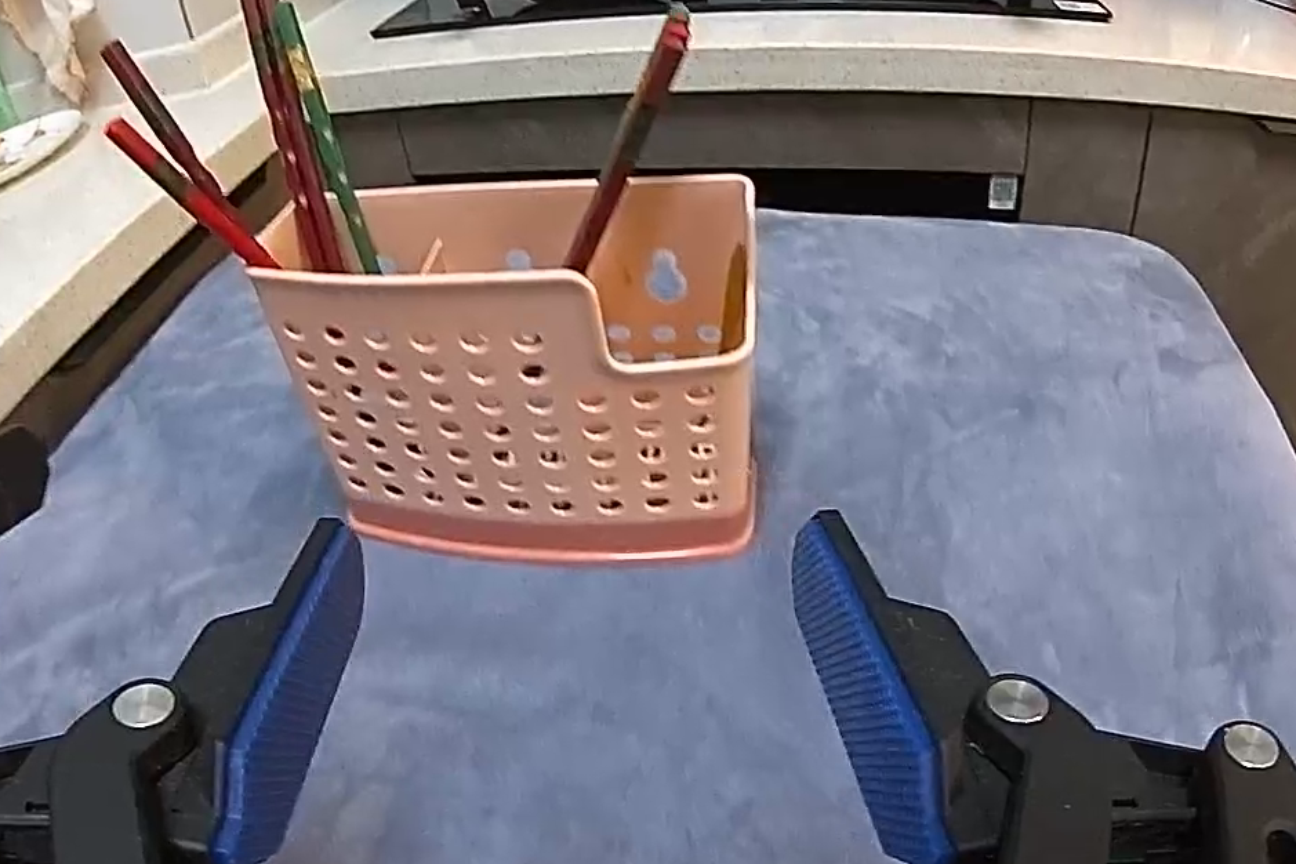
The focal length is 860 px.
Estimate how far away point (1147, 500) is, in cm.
32.5
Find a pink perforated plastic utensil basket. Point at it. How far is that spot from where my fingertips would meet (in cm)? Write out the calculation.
Where the fingertips would meet: pixel (585, 558), depth ≈ 12.9 cm
Pink perforated plastic utensil basket: pixel (500, 406), depth ≈ 31.4 cm
Ahead = object depth - fingertip depth = 31.4 - 12.9 = 18.5 cm
Right of the fingertips ≈ -3.0 cm
Down from the fingertips ≈ -0.6 cm
Total distance = √(ahead² + right² + down²) = √(18.5² + (-3.0)² + (-0.6)²) = 18.8 cm
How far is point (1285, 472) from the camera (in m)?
0.312
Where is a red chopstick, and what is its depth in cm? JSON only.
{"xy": [124, 138], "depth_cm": 25.4}
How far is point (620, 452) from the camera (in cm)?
31.9
